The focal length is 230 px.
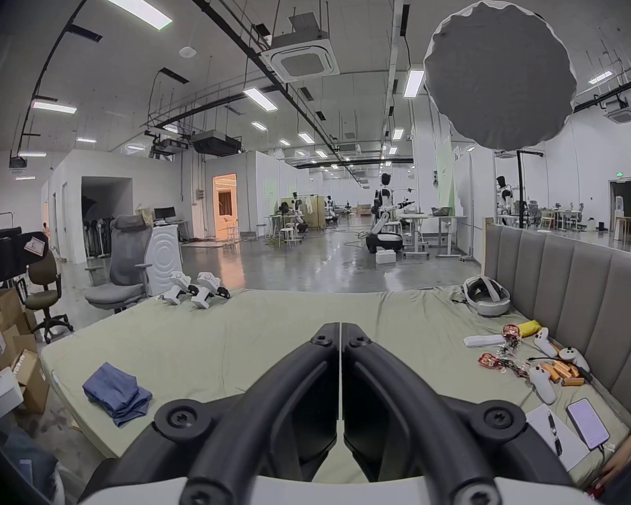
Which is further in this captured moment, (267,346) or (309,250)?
(309,250)

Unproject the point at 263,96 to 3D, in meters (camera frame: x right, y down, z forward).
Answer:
(-1.192, -3.247, 3.984)

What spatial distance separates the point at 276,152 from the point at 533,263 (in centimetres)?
837.3

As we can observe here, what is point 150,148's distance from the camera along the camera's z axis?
5949mm

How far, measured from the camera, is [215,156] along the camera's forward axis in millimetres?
7371

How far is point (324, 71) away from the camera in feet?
9.838

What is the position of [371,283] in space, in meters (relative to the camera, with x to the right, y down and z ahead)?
(0.704, 0.402, 2.807)

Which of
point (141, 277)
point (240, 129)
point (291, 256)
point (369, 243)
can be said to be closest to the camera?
point (141, 277)

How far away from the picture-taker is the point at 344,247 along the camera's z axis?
17.248 feet

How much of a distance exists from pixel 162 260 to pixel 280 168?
622.1cm

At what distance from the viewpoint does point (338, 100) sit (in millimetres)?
6984

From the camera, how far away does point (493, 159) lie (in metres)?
1.967

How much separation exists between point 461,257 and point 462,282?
1189 millimetres

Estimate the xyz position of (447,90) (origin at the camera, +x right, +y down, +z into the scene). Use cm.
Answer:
(67.2, -83.8, 83.8)

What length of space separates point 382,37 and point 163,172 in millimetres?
7808

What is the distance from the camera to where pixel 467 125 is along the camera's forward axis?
92.4 centimetres

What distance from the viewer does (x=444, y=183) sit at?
12.118 feet

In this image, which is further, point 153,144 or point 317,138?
point 317,138

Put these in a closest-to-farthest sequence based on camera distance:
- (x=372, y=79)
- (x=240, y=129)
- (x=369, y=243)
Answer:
(x=369, y=243) → (x=372, y=79) → (x=240, y=129)

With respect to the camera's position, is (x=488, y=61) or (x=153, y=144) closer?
(x=488, y=61)

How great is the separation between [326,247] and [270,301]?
4265mm

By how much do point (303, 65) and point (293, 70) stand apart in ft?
0.723

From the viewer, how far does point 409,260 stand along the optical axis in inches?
147.21
